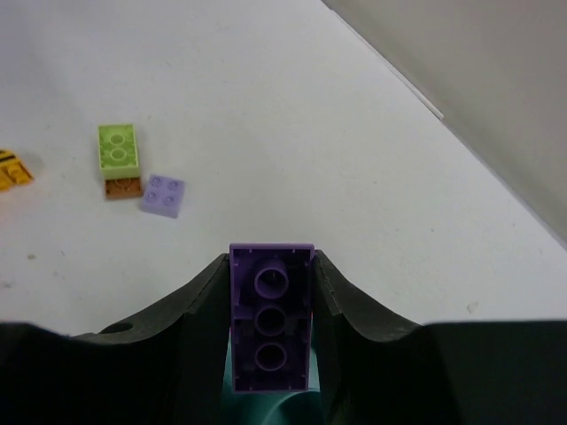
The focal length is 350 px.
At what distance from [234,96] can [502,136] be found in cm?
36.2

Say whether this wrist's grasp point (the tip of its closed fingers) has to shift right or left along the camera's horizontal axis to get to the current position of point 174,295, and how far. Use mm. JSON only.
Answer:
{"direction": "left", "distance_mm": 26}

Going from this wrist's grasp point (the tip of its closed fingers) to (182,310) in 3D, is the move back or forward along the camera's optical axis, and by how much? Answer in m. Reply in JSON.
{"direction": "back", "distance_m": 0.063}

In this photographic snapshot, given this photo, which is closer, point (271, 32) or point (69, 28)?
point (69, 28)

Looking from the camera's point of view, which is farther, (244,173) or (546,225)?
(546,225)

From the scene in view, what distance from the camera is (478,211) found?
1.427 ft

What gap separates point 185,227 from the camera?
333 millimetres

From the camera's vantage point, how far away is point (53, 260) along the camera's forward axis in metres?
0.29

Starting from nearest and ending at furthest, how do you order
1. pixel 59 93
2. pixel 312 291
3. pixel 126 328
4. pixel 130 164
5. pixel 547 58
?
pixel 126 328 < pixel 312 291 < pixel 130 164 < pixel 59 93 < pixel 547 58

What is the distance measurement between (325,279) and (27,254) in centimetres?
29.1

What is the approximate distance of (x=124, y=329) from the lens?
7.2cm

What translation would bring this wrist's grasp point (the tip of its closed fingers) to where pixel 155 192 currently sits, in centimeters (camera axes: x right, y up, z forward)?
(-11.2, 3.9, 16.7)

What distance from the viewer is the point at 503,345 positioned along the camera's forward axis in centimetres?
3.2

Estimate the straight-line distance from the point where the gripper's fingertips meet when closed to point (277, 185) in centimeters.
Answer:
23.3

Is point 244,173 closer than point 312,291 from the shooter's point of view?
No

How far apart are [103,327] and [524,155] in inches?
20.85

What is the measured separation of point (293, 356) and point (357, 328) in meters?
0.09

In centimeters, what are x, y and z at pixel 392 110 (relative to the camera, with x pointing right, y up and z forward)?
(14.5, 14.1, 46.9)

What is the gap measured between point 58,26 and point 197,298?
0.44 meters

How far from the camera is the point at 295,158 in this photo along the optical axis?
0.40 m

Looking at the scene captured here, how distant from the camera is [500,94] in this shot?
44.5 centimetres

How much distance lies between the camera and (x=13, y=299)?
10.78 inches

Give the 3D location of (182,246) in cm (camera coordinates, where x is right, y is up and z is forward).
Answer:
(-9.6, -2.9, 32.5)

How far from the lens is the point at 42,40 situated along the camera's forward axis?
14.85 inches

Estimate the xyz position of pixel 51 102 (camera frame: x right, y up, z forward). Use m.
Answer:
(-0.237, 0.114, 0.350)

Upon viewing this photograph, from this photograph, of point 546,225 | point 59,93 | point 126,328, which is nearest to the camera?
point 126,328
